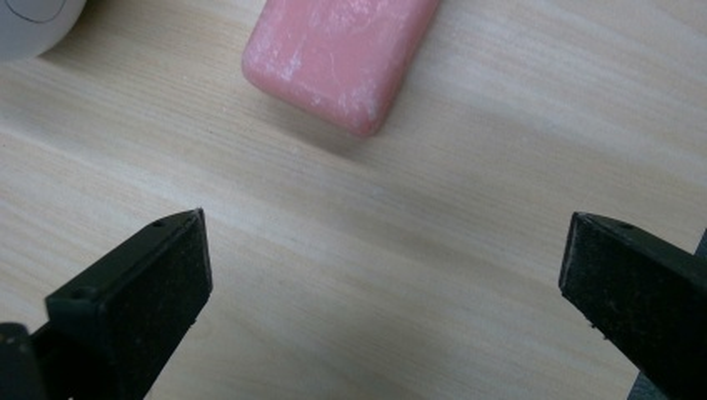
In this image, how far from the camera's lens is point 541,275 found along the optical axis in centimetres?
14.6

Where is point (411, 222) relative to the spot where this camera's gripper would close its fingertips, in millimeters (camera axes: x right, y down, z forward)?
(15, 1, 38)

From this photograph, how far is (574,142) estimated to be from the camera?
0.141 meters

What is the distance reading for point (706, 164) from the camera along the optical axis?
0.449 feet

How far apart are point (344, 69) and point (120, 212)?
12.2 cm

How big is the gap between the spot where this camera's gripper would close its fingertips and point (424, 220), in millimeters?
43

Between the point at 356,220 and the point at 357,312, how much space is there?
4.0 cm

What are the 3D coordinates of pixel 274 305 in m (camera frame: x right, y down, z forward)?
(-0.034, 0.046, 0.159)

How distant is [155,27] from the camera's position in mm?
157

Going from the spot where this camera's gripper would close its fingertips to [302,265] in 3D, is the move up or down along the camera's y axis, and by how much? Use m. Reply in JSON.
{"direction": "down", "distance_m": 0.020}

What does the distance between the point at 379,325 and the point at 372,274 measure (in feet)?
0.074

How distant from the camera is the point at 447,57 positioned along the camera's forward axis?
0.145 meters

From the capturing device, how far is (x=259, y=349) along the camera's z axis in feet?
0.528

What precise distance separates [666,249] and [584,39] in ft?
0.341

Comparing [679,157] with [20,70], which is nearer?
[679,157]

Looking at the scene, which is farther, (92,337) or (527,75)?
(527,75)

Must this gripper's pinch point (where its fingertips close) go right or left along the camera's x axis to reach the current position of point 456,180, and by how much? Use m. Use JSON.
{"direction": "right", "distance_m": 0.033}

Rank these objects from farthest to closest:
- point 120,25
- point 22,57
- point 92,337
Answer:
1. point 120,25
2. point 22,57
3. point 92,337

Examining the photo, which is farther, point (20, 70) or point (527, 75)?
point (20, 70)

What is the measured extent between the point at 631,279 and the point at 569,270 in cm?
1.7

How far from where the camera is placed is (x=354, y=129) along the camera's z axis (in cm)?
12.6

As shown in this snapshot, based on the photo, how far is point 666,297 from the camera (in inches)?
2.57

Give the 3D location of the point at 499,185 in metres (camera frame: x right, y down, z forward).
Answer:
(0.059, -0.006, 0.145)

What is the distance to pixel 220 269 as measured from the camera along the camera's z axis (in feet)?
0.526

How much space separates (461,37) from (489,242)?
83 millimetres

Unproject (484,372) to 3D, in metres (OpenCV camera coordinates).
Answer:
(0.056, 0.072, 0.151)

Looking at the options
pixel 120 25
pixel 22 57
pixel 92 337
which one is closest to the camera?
pixel 92 337
